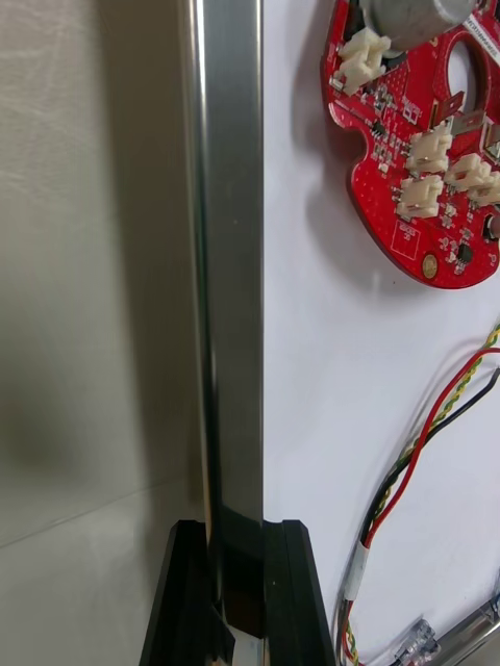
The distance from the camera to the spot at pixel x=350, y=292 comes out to 11.9cm.
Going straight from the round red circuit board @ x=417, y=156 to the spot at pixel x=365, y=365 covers 6.2cm.
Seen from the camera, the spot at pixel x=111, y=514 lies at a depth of 10.0cm.
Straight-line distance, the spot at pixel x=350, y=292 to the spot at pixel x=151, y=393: 6.3cm.
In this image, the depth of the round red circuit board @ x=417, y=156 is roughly 10.8cm.
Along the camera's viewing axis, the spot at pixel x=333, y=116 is 9.4cm out.
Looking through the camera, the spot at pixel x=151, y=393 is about 9.6cm away.
